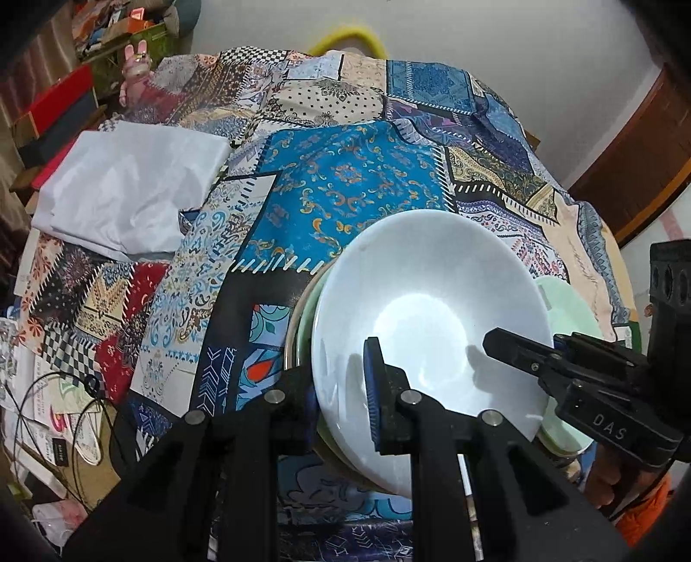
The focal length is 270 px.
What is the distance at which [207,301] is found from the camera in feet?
0.644

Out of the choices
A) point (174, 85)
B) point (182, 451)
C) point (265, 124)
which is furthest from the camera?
point (174, 85)

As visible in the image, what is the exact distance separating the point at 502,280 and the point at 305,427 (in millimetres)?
141

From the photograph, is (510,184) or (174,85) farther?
(174,85)

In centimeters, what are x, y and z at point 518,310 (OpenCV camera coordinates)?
(10.9, 2.0, 14.3)

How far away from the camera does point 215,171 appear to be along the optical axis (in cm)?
39.6

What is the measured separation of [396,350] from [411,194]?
20.2 cm

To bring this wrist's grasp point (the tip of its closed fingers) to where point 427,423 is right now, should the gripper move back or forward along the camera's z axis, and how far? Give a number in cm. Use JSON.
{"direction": "back", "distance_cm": 6.6}

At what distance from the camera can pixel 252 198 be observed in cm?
27.3

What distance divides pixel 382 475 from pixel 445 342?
3.59 inches

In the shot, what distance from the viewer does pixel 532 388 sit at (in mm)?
119

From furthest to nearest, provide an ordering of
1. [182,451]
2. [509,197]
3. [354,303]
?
[509,197] → [354,303] → [182,451]

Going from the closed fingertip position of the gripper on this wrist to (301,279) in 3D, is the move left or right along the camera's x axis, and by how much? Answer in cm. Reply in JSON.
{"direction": "left", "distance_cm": 3.2}

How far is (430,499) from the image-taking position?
40 mm

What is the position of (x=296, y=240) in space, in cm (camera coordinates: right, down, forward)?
(-3.9, -3.1, 20.5)

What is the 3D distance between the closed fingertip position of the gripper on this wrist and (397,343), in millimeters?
30

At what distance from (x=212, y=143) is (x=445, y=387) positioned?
1.670ft

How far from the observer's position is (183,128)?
37.8 cm

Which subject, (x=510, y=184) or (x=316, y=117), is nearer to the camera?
(x=510, y=184)

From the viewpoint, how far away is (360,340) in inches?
5.30

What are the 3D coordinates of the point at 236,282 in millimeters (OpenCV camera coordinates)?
(-88, 3, 198)

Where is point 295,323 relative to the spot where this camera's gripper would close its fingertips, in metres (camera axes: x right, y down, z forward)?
(-0.026, -0.013, 0.002)

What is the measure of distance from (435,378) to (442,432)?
0.277 feet

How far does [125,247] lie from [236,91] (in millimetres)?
578

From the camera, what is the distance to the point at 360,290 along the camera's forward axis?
0.131m

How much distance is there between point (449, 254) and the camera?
5.91 inches
